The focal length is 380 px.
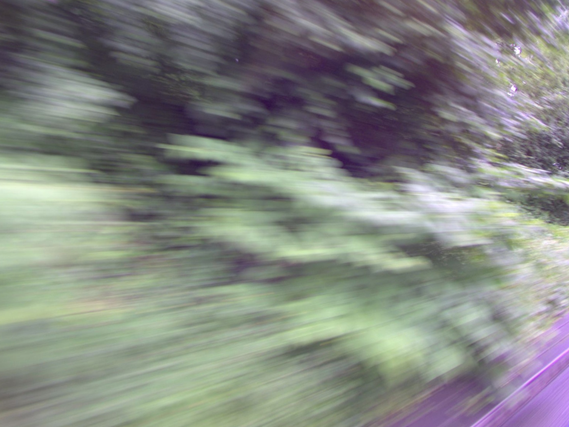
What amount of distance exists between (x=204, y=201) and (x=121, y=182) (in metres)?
0.92

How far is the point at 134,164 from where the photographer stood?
13.8 ft

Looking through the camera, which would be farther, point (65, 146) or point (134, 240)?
point (134, 240)

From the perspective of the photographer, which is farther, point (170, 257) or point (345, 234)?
point (170, 257)

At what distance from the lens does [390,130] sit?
18.1 feet

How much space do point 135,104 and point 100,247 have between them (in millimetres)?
1957

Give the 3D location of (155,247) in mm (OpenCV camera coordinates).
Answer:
(-1422, 363, 4262)

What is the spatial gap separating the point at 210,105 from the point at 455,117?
257 cm

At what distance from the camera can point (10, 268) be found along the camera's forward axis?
3210 mm

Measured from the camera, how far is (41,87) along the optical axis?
3393 mm

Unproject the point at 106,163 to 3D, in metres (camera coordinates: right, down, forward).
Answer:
(-1.96, -0.53, 4.26)

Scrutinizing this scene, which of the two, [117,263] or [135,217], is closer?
[117,263]

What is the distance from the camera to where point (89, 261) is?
3533mm

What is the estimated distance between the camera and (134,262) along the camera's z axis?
3.90 meters

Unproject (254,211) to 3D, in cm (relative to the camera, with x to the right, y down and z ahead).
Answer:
(-24, -2, 313)

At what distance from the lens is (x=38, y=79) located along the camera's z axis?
344cm

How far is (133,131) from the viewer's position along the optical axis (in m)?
4.57

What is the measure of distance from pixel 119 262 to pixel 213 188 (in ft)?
3.83

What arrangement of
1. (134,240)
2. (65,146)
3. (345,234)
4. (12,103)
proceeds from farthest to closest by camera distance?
(134,240) → (65,146) → (12,103) → (345,234)

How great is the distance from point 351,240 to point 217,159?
4.18ft

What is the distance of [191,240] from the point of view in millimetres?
4250

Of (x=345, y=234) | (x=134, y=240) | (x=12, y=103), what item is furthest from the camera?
(x=134, y=240)

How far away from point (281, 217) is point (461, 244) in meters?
1.88
